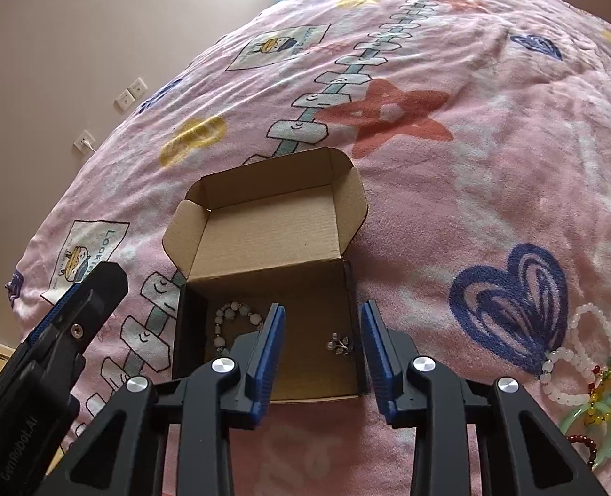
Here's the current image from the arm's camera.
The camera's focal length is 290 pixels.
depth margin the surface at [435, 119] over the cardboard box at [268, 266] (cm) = 6.3
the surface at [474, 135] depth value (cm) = 26.7
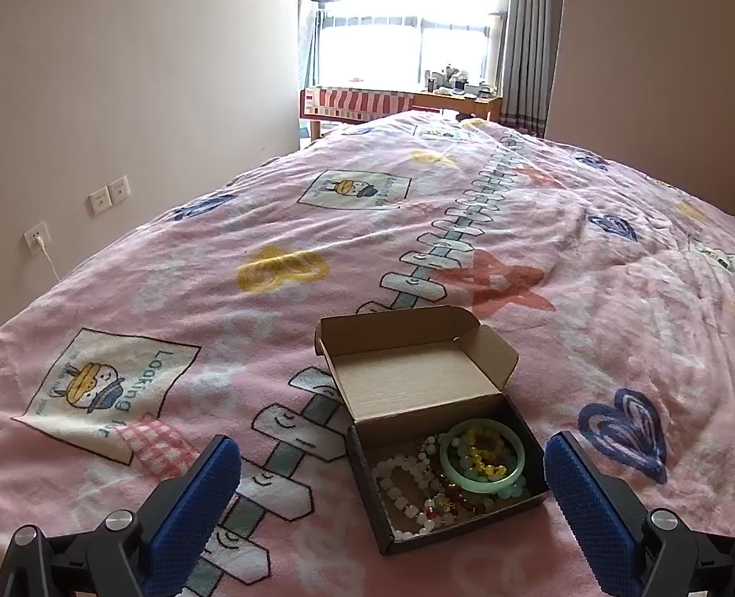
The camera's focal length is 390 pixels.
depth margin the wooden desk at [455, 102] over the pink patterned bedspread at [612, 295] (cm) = 135.0
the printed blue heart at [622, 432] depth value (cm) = 31.8
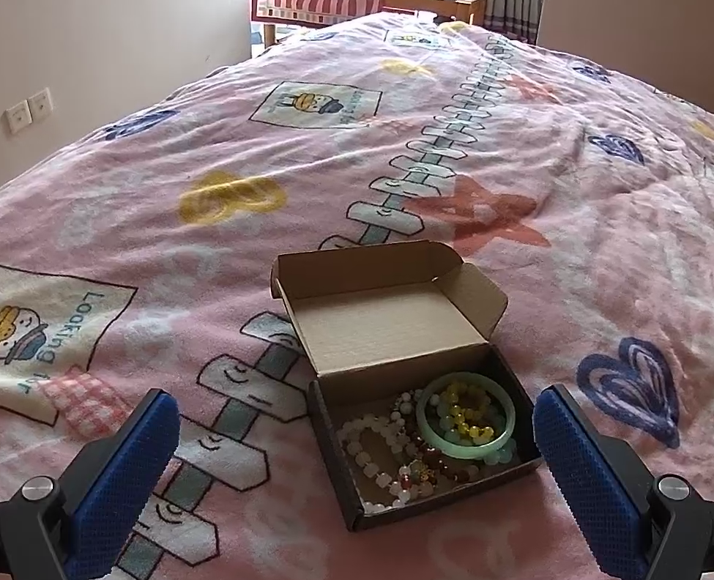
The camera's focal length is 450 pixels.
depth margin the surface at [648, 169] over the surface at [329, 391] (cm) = 35.9
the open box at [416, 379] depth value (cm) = 33.9
